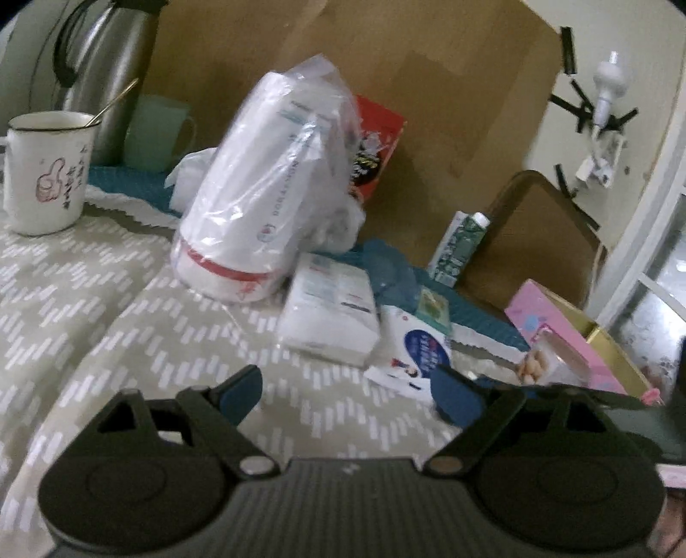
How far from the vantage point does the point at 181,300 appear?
19.0 cm

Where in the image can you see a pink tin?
(570,348)

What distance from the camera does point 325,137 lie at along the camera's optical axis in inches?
7.19

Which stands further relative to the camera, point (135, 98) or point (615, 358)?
point (615, 358)

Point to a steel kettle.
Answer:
(107, 73)

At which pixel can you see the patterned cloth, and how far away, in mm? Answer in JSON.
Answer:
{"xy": [107, 275], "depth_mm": 165}

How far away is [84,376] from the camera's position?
0.357 feet

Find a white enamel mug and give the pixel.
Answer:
(47, 172)

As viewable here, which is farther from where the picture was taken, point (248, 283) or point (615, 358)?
point (615, 358)

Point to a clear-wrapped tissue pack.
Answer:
(330, 313)

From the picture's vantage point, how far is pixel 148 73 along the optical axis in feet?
1.146

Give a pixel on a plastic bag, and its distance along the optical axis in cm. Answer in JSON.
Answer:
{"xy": [266, 180], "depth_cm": 18.2}

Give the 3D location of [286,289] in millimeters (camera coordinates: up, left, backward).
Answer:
(4, 53, -256)

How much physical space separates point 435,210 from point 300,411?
44.3cm

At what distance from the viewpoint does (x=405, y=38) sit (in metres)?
0.373

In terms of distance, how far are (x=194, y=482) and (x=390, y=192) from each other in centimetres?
49.9

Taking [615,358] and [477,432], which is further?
[615,358]

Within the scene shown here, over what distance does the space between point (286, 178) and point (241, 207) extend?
1.29 inches

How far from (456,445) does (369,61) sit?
1.642 ft

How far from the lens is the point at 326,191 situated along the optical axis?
0.720ft

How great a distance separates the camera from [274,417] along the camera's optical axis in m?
0.152

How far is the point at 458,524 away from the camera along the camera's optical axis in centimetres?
4.1

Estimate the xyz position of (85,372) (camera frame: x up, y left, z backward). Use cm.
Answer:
(-3.7, 12.7, -11.1)
